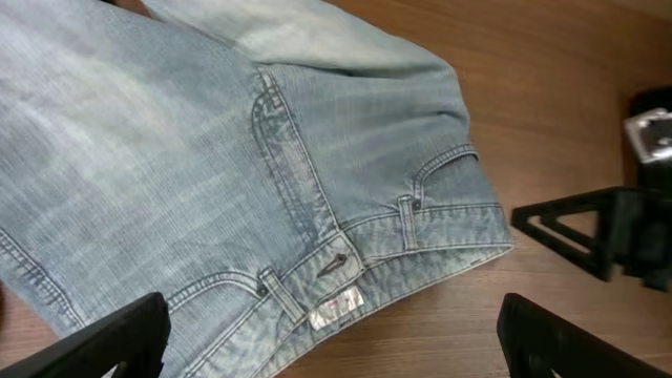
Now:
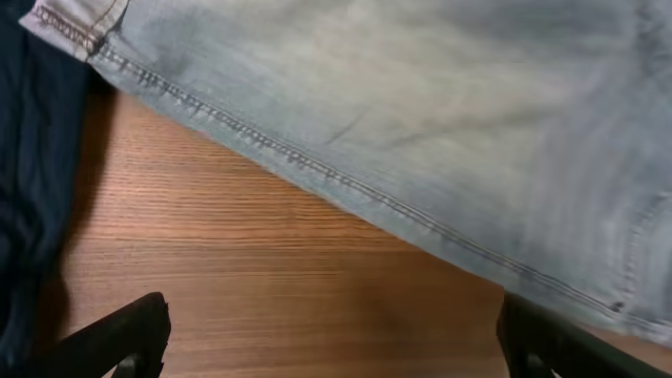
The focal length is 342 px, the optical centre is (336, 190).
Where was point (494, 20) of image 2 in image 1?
[375, 80]
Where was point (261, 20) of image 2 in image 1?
[194, 72]
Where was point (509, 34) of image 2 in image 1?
[387, 90]
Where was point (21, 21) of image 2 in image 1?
out of view
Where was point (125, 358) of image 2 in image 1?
on the gripper
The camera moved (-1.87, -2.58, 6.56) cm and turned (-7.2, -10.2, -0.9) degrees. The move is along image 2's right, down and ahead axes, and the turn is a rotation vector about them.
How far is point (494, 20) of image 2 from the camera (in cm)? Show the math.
In image 1: (375, 80)
Lens distortion: small
With the camera's turn undone = (375, 80) rotated by (7.2, 10.2, 0.9) degrees = (445, 26)
Parallax in x = 445 − 494 = -49 px
Pixels from centre = 445 − 336 = 109 px
Depth = (focal length × move right − pixels from centre × move ahead) ÷ parallax = (342 × (-1.87) − 109 × 6.56) ÷ (-49) = (-639.54 − 715.04) ÷ (-49) = -1354.58 ÷ (-49) = 27.6 cm
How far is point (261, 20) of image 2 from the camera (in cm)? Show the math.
In image 1: (194, 72)
Lens distortion: small
With the camera's turn undone = (194, 72) rotated by (7.2, 10.2, 0.9) degrees = (258, 28)
Parallax in y = 28 − 20 = 8 px, too small to triangulate
Depth ≈ 24.3 cm
